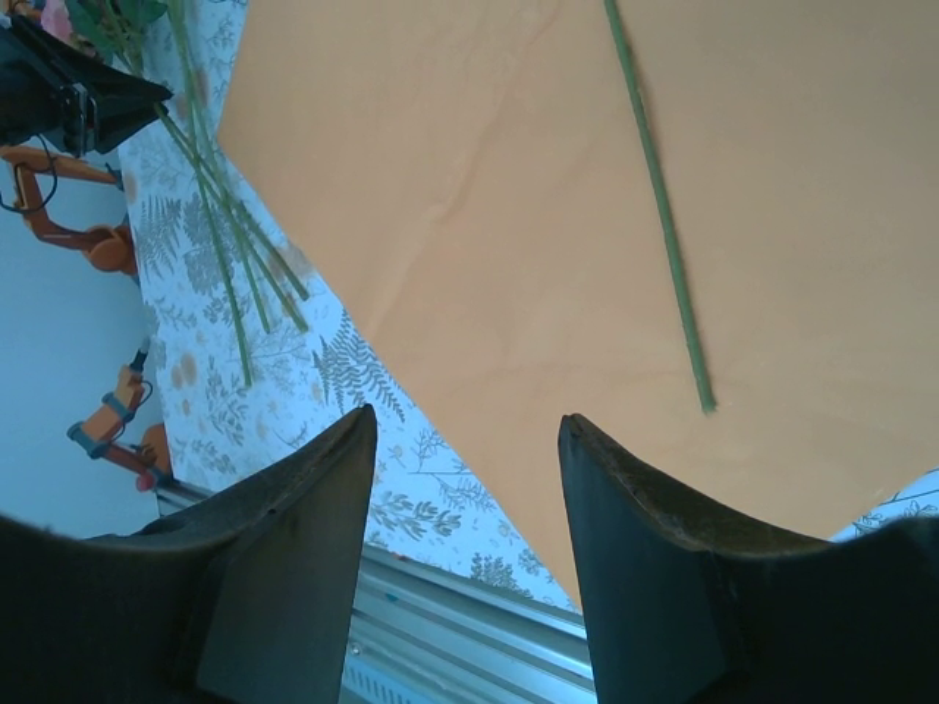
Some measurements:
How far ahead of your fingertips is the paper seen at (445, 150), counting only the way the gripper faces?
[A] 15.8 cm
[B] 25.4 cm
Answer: [B]
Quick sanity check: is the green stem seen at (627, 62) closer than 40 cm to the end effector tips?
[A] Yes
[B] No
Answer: [A]
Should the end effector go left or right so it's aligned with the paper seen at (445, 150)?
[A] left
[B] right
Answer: [A]
